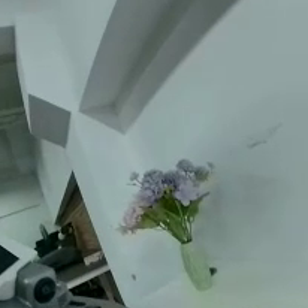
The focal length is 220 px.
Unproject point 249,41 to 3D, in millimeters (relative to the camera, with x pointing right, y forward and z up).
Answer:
(191, 444, 242)

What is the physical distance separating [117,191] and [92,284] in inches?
117.84

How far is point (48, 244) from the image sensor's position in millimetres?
3940

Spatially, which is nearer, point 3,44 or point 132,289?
point 132,289

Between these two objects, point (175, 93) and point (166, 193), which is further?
point (175, 93)

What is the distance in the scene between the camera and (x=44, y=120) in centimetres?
110.8

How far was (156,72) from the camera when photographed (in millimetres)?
745

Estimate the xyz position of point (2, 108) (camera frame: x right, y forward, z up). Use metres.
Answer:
(-2.263, 3.152, 0.763)

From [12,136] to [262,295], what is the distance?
4625 millimetres

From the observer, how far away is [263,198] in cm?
47.4

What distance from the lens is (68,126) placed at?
3.641ft

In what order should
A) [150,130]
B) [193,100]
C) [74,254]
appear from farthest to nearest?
[74,254]
[150,130]
[193,100]

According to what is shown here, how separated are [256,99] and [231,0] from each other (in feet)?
0.749

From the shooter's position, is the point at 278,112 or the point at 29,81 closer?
the point at 278,112

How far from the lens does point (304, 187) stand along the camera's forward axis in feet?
1.271

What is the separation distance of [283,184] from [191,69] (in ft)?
1.234

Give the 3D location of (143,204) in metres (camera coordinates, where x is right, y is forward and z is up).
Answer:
(-0.026, 0.498, -0.111)

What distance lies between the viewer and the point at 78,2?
749 mm

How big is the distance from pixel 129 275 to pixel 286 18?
98.0cm

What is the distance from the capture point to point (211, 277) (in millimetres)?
544

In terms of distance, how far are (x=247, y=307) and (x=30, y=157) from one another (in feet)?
17.774

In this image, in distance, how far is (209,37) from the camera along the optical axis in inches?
20.86

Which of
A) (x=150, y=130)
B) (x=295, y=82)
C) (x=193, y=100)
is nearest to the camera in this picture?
(x=295, y=82)
